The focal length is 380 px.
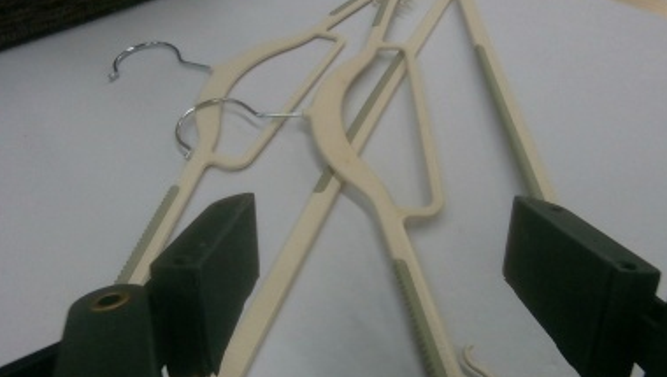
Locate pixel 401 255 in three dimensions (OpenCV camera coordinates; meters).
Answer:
(0.033, 0.032, 0.182)

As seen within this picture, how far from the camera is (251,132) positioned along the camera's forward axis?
242 millimetres

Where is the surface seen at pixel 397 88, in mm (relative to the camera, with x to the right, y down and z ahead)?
(45, -70, 265)

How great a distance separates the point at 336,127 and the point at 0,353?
0.621ft

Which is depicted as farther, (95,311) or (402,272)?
(402,272)

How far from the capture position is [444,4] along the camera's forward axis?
13.24 inches

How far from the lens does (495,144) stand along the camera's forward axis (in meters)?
0.23

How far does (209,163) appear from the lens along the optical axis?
0.734ft

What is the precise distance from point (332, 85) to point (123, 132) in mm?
136

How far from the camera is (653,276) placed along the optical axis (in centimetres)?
6.4

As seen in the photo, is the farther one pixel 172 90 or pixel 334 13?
pixel 334 13

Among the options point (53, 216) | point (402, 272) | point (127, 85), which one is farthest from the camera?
point (127, 85)

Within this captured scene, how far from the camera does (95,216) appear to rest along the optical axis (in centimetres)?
20.4

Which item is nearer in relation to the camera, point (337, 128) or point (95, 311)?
point (95, 311)

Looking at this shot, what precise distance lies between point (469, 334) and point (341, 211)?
0.277ft

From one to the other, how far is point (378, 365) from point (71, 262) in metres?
0.15

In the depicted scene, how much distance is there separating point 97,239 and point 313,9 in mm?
253

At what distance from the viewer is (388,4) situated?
325mm

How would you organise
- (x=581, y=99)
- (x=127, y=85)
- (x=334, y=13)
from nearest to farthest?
(x=581, y=99) < (x=127, y=85) < (x=334, y=13)

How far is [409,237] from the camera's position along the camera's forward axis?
0.19 meters

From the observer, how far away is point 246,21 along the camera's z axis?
326 millimetres

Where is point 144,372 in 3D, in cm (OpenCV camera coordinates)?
(-2.5, 2.5, 5.1)
